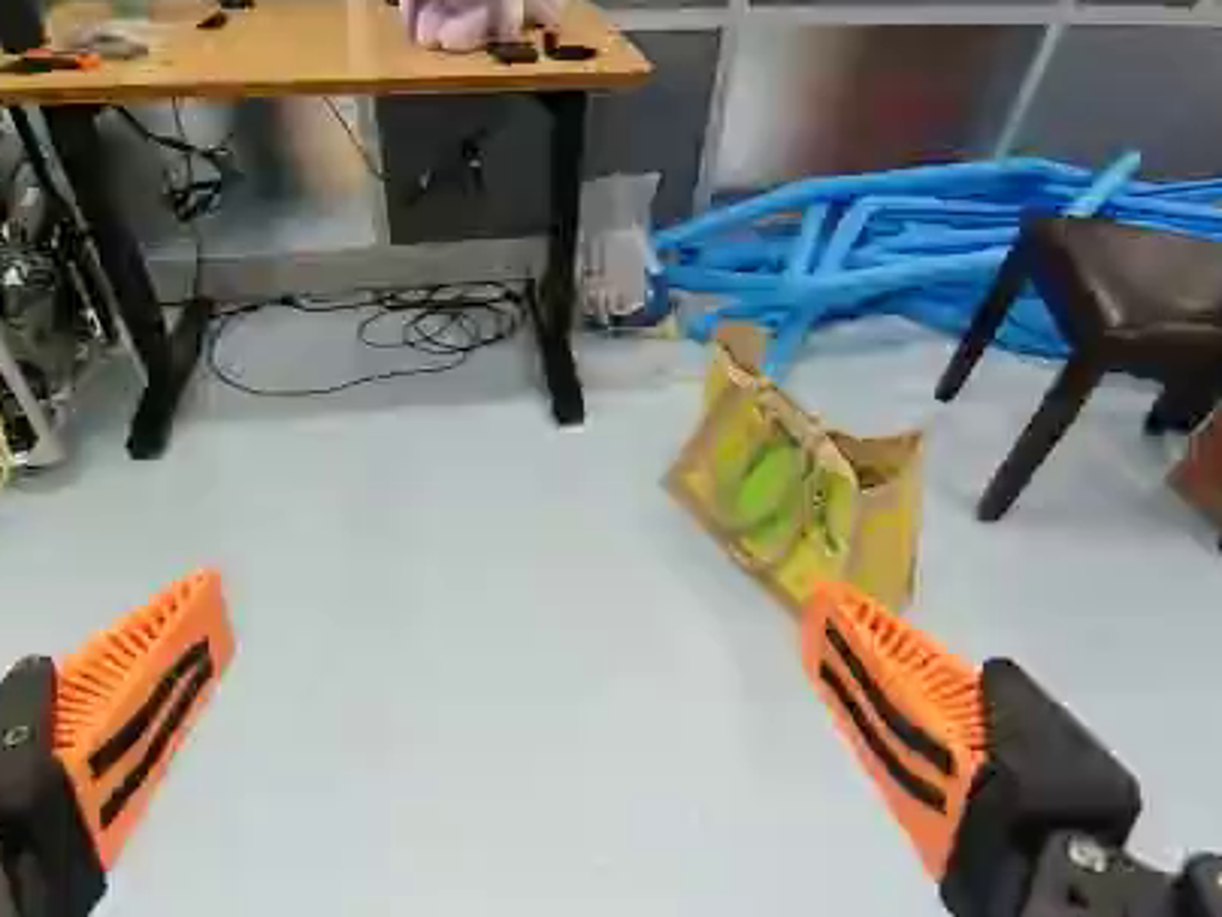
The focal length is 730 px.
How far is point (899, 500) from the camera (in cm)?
100.6
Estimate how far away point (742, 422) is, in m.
1.264
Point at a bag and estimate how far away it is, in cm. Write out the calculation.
Position in the image: (812, 503)
Edges: (699, 426), (915, 559)
Apparent span = sqrt((915 - 699)**2 + (559 - 426)**2) = 254 px
True span ~ 41.9 cm
Depth = focal length * true span / apparent span = 730 * 41.9 / 254 = 120.4 cm
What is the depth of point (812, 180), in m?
1.906
